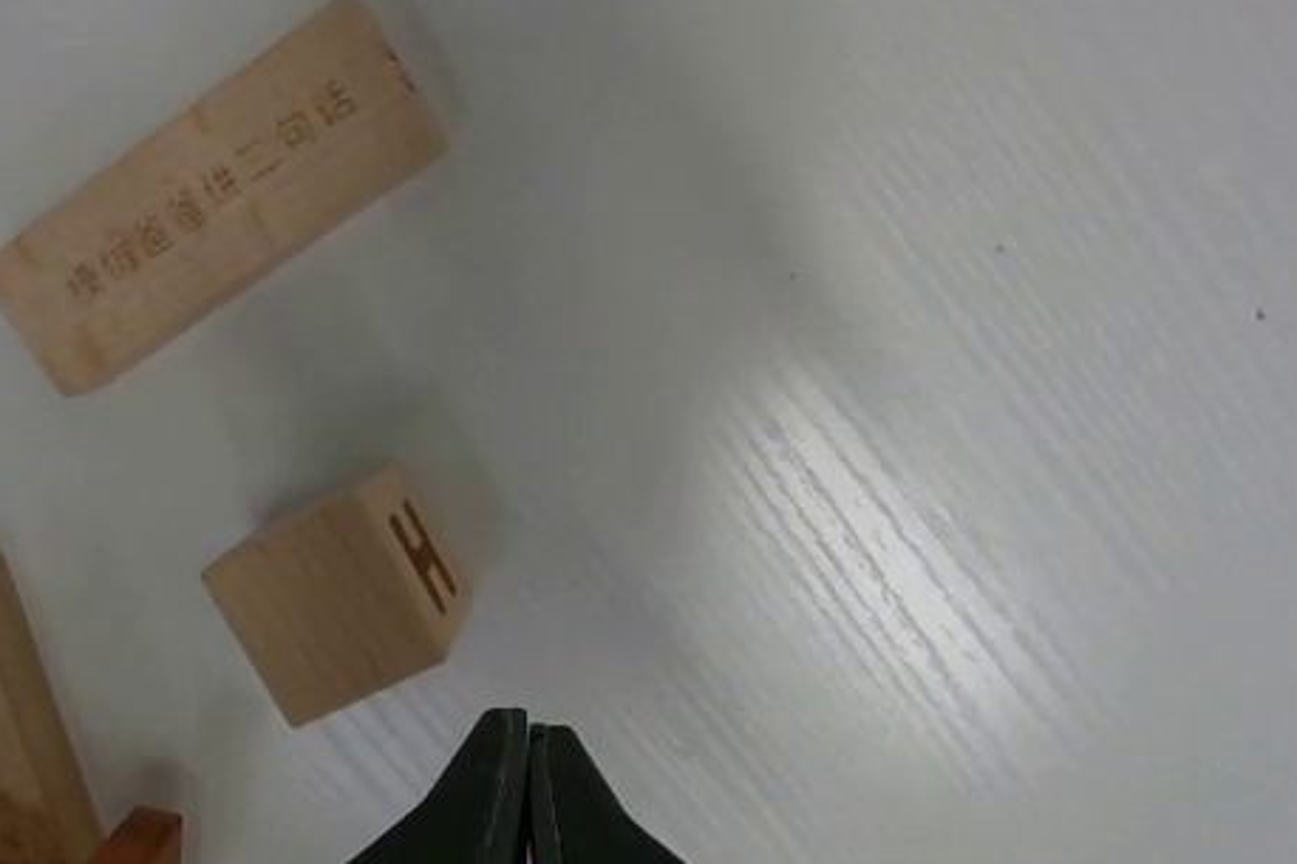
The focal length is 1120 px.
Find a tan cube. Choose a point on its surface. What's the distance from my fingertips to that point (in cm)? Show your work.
Where the fingertips would meet: at (517, 751), depth ~ 14.9 cm
Tan cube: at (344, 601), depth ~ 17.9 cm
Forward = object depth - fingertip depth = 17.9 - 14.9 = 3.0 cm
Right of the fingertips ~ -2.8 cm
Down from the fingertips ~ -1.9 cm
Total distance = sqrt(forward**2 + right**2 + down**2) = sqrt(3.0**2 + (-2.8)**2 + (-1.9)**2) = 4.5 cm
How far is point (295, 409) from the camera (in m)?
0.195
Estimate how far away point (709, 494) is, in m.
0.193
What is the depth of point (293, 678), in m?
0.183
